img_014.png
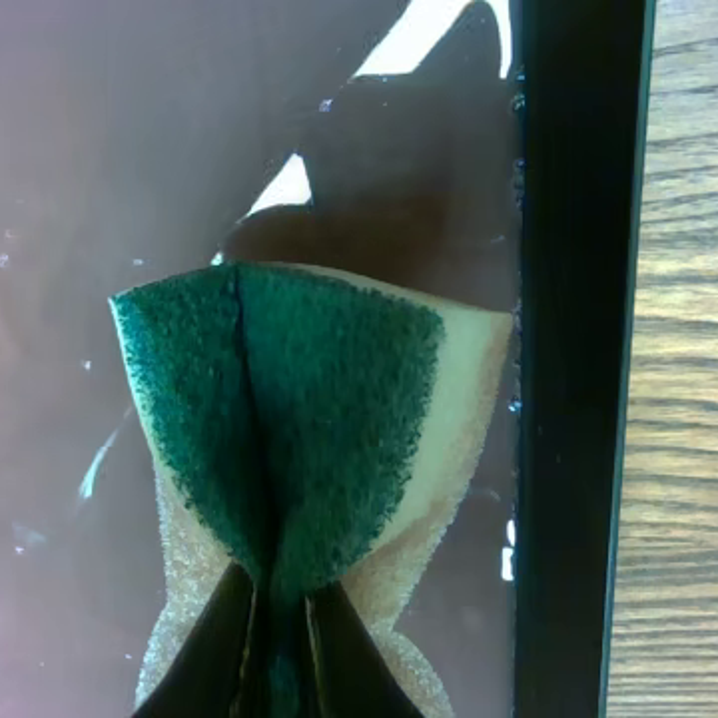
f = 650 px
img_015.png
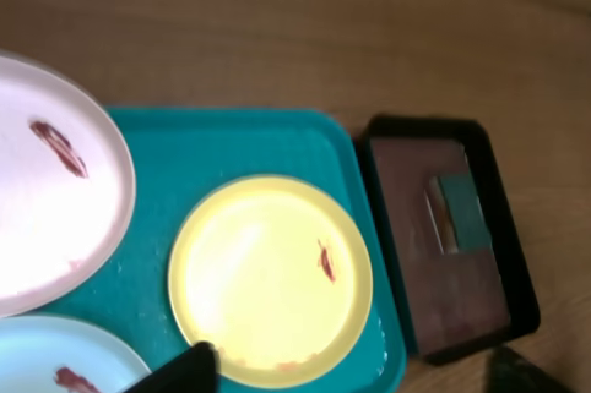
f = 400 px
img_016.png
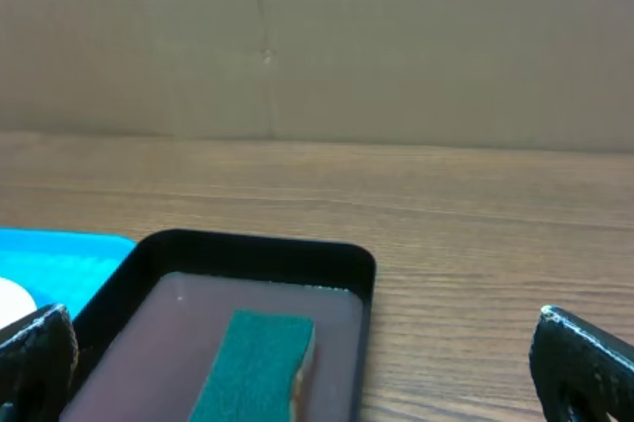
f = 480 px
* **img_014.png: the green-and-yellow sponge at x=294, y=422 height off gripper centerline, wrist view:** 2.3 cm up
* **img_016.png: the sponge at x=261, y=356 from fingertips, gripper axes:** 2.4 cm left, 15.2 cm down, 13.3 cm forward
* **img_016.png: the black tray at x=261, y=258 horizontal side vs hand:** left
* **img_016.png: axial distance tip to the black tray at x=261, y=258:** 23.6 cm
